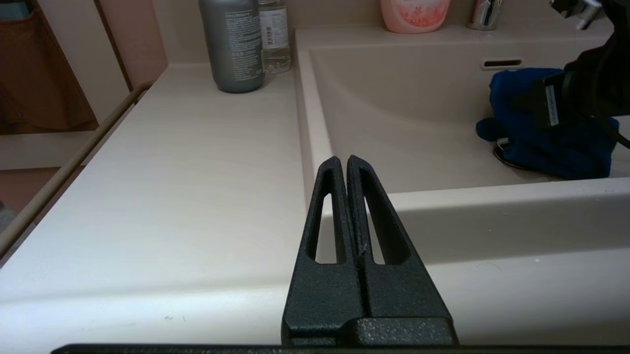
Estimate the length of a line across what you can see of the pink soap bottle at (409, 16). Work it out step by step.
Real size ≈ 10.2 cm
Opposite edges: (383, 16), (445, 16)
Size in pixels = 445 − 383 = 62 px
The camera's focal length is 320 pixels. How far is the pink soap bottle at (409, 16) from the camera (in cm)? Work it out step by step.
Distance from the camera = focal length × real size / size in pixels = 320 × 10.2 / 62 = 52.6 cm
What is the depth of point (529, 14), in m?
0.56
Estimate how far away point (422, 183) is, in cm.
39.2
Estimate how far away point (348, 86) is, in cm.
47.9
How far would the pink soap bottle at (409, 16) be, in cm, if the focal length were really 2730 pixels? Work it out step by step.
Distance from the camera = focal length × real size / size in pixels = 2730 × 10.2 / 62 = 449.1 cm
